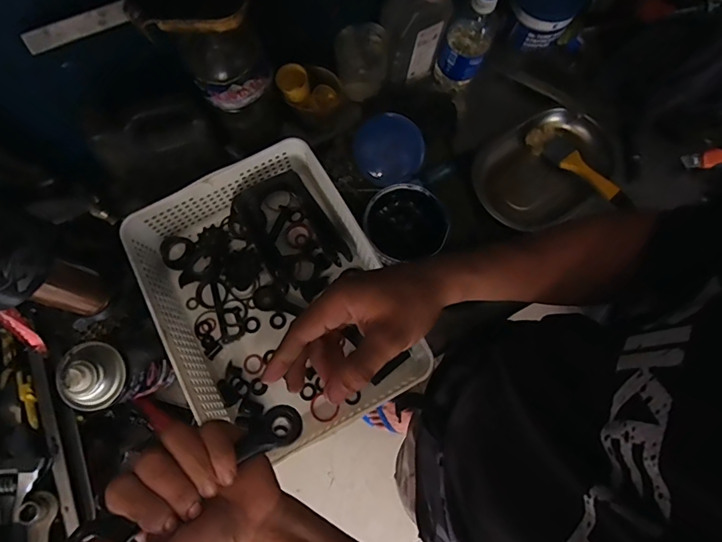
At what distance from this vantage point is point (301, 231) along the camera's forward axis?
599 mm

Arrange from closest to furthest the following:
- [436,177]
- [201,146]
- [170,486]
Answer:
[170,486] < [201,146] < [436,177]

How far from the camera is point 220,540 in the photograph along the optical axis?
11.80 inches

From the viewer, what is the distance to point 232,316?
56.6 centimetres

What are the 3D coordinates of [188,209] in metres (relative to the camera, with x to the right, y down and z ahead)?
(-0.220, -0.079, 0.563)

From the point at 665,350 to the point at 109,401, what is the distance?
45.7cm

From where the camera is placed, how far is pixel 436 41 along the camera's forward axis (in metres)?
0.606

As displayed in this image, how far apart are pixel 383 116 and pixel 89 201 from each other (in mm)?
415

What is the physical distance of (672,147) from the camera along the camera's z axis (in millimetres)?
688

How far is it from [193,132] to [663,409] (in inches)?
19.10

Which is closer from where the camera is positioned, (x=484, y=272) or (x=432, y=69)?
(x=484, y=272)

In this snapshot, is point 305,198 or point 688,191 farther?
point 688,191

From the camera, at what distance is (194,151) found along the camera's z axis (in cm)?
50.9

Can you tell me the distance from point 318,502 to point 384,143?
114.3 cm

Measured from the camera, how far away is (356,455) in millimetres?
1401

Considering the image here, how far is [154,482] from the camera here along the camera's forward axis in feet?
0.950

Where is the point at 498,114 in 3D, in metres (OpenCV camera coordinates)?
(0.215, -0.246, 0.695)

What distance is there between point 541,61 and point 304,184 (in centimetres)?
41.4

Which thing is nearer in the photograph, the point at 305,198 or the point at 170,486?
the point at 170,486

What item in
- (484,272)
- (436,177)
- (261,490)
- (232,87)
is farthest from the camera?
(436,177)

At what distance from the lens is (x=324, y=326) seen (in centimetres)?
34.3

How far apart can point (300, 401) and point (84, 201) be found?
38.7 centimetres

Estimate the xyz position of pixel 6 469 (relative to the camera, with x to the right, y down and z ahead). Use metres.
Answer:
(-0.357, 0.199, 0.449)
